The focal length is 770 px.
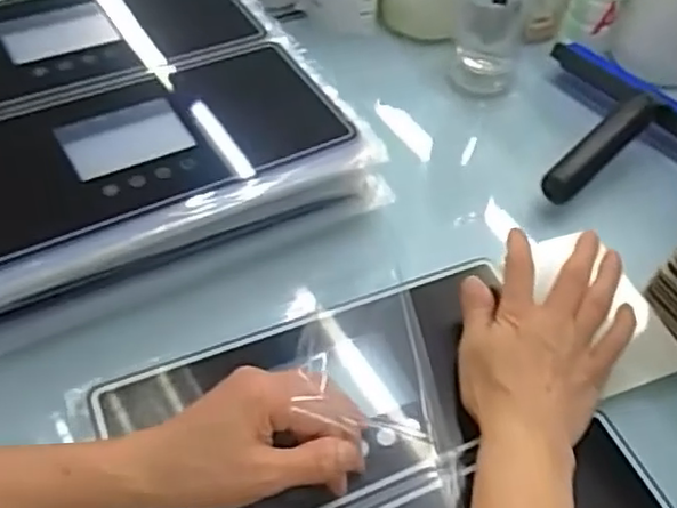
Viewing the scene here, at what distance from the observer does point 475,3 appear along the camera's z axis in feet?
2.363

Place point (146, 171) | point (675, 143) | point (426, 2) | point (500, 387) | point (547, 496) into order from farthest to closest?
point (426, 2) > point (675, 143) > point (146, 171) > point (500, 387) > point (547, 496)

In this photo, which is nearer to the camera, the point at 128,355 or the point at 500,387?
the point at 500,387

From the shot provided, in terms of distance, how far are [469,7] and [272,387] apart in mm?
464

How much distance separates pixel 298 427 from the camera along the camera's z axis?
422mm

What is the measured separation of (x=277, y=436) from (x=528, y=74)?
482 millimetres

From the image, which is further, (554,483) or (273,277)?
(273,277)

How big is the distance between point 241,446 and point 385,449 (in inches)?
3.95

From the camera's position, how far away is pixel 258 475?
0.394 meters

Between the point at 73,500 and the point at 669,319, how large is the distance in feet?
1.330

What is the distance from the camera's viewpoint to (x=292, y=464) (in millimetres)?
404

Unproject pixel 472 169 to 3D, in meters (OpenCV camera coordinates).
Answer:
(0.147, -0.092, 0.834)

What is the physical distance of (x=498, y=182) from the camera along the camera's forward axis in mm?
825

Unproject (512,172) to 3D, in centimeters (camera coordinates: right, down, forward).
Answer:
(18.6, -8.7, 81.4)

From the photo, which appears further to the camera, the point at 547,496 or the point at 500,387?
the point at 500,387

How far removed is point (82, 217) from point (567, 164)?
14.13 inches

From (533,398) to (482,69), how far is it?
367 mm

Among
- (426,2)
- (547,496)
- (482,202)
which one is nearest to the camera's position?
(547,496)

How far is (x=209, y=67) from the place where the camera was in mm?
606

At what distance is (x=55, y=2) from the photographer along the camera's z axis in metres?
0.630

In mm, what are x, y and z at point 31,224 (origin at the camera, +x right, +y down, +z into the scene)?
(-185, -18, 483)

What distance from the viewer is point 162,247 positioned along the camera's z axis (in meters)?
0.507

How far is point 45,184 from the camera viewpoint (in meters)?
0.513
